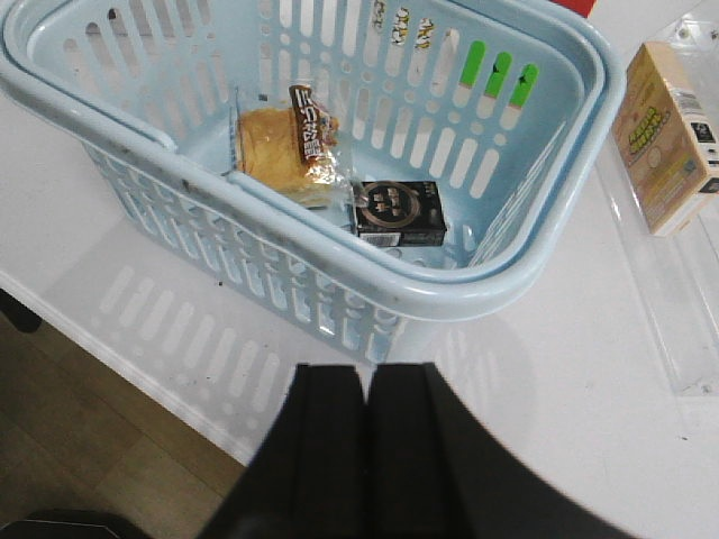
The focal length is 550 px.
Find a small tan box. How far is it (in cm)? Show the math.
Pixel: (663, 131)
Opposite edges: (621, 152), (707, 120)
Span in the image = √((707 − 621)² + (152 − 120)²) = 92 px
Actual span ≈ 8.2 cm
Depth = focal length × actual span / span in the image = 550 × 8.2 / 92 = 49.0 cm
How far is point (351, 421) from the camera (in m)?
0.09
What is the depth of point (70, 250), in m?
0.43
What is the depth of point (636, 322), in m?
0.44
